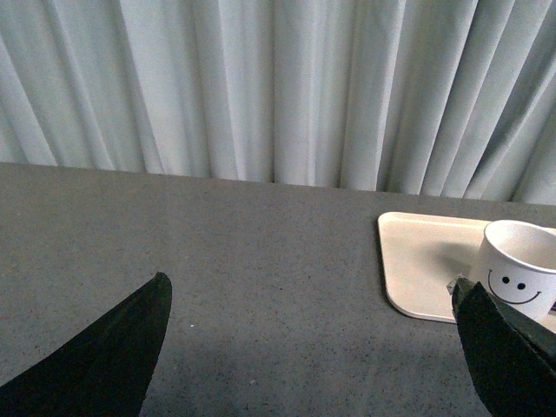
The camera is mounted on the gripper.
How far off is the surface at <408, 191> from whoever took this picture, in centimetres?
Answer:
65.5cm.
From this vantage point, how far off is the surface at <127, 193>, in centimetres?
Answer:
65.5cm.
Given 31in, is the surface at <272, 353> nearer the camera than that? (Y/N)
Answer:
Y.
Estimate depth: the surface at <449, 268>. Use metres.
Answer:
0.473m.
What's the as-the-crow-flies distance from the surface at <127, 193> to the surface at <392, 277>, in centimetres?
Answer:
49.4cm.
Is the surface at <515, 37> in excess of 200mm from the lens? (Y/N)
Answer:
Y.
